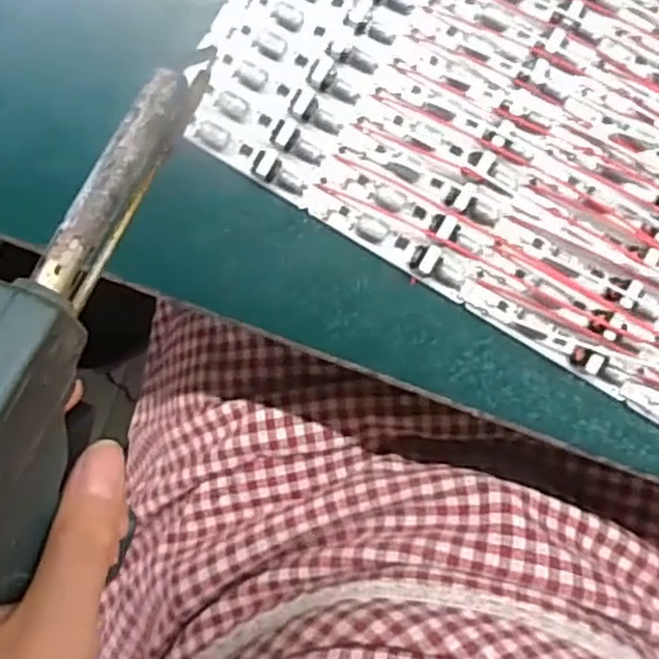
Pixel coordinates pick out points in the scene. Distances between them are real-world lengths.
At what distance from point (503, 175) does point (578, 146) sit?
35 mm

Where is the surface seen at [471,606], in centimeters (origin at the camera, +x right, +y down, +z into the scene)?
(6.2, 11.9, 37.3)

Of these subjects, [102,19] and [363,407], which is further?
[363,407]

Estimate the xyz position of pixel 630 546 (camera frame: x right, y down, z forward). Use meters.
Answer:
(0.147, 0.101, 0.411)

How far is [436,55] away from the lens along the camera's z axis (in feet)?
1.008

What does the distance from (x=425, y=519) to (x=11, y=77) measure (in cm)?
29.0

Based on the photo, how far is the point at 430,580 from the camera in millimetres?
381

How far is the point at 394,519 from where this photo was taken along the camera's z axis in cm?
41.5

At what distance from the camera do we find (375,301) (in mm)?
317

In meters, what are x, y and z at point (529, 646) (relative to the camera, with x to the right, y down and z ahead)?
(0.083, 0.129, 0.358)

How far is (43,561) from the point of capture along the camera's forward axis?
9.37 inches

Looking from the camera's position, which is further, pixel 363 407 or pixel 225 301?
pixel 363 407

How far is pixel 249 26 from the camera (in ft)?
0.982

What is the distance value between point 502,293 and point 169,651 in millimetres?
257

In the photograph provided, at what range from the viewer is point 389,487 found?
15.87 inches

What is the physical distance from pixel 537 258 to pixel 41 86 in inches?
8.70

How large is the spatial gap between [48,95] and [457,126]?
17.4 cm

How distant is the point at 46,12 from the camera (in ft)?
0.969

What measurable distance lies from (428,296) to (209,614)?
0.211 metres

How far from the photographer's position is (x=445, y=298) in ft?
1.042
